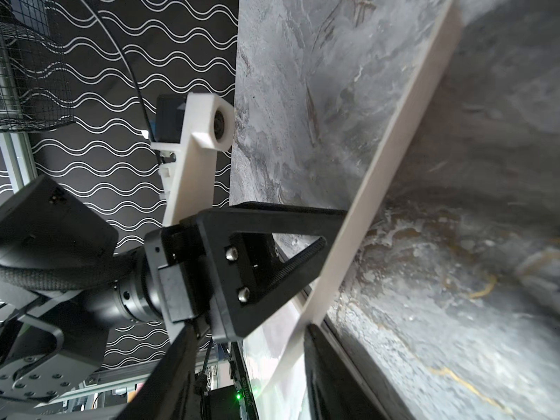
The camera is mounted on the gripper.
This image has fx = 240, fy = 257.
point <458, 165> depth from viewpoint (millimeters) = 104
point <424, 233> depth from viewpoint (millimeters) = 119
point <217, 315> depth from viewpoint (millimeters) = 121
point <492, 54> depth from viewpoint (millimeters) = 93
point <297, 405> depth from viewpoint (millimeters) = 215
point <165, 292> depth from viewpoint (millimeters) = 114
